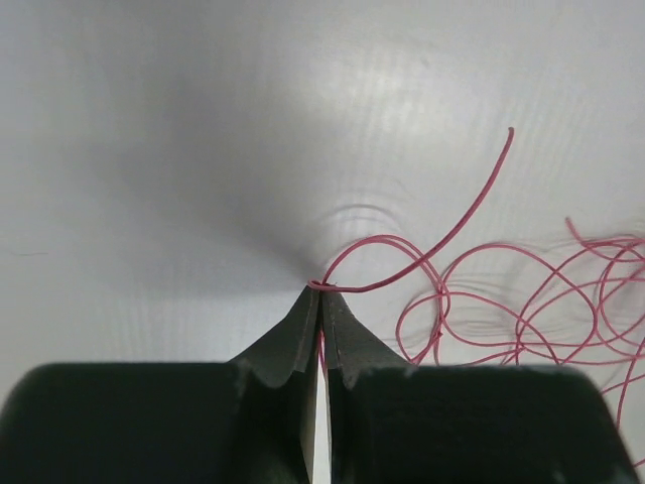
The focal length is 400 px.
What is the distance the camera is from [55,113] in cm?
11.5

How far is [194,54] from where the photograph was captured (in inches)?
4.45

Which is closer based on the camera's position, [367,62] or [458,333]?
[367,62]

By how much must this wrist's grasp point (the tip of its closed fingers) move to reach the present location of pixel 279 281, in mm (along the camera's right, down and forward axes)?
(-12, -5, 3)

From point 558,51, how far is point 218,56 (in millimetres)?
110

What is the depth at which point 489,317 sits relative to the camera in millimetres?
176

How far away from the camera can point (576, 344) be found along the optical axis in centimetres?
19.2

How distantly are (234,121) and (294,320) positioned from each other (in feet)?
0.21

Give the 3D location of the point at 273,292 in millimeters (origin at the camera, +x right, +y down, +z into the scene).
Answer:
(-16, 16, 154)

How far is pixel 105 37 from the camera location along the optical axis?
0.11 meters

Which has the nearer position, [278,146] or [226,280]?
[278,146]

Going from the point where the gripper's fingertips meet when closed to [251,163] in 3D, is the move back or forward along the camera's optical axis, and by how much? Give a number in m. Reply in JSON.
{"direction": "back", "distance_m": 0.020}

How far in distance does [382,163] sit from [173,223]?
76 mm

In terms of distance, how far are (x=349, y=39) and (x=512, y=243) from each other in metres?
0.10

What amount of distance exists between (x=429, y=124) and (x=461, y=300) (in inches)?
3.12

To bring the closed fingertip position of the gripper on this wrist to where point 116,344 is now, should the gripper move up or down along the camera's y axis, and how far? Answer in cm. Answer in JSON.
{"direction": "down", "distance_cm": 2.0}

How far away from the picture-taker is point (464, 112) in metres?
0.13

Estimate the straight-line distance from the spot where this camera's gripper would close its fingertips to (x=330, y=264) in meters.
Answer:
0.01

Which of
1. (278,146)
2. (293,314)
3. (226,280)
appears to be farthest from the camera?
(226,280)

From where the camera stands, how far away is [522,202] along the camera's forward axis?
0.15 m

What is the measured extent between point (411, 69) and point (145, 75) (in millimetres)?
81

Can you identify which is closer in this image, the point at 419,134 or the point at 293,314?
the point at 293,314

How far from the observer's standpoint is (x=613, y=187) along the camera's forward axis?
0.496 ft

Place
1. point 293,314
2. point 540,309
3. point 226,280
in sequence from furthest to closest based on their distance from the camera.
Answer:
point 540,309, point 226,280, point 293,314

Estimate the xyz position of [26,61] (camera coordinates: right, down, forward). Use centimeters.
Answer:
(-7.9, -5.3, 10.8)

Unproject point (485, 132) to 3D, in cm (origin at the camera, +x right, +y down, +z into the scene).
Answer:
(6.1, -4.2, 13.5)

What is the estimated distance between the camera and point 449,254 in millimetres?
157
